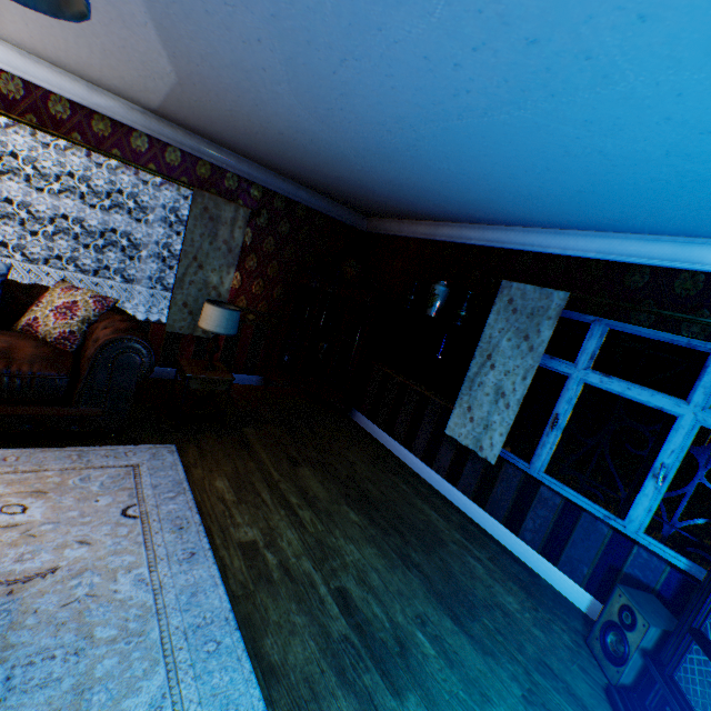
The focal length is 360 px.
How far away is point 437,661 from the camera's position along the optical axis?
7.39 ft

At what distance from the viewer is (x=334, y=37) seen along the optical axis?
177 cm

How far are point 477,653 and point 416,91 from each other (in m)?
3.55

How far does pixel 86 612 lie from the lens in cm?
188

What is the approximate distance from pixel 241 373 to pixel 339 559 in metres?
3.66

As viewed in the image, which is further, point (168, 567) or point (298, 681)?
point (168, 567)

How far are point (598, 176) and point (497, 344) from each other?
1945mm

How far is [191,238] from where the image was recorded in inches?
182

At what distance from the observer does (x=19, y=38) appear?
121 inches

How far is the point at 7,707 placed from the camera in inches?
57.2

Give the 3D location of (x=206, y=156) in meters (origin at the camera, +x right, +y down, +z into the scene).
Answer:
(-1.88, -2.51, 4.47)

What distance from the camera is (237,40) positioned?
207cm

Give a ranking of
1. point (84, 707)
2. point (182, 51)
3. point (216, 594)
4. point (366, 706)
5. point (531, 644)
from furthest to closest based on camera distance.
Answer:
point (531, 644) > point (182, 51) > point (216, 594) > point (366, 706) > point (84, 707)

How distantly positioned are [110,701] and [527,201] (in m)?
4.15

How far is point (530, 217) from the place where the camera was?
11.4ft

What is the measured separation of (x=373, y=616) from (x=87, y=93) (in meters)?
5.50

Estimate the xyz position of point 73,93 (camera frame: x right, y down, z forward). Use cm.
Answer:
(-289, -268, 365)

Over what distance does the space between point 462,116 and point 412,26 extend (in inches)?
26.9

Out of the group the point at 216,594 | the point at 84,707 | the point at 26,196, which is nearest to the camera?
the point at 84,707

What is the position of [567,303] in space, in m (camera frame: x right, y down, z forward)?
(2.10, -0.51, 3.53)

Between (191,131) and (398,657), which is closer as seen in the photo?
(398,657)

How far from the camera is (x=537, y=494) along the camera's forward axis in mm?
3527
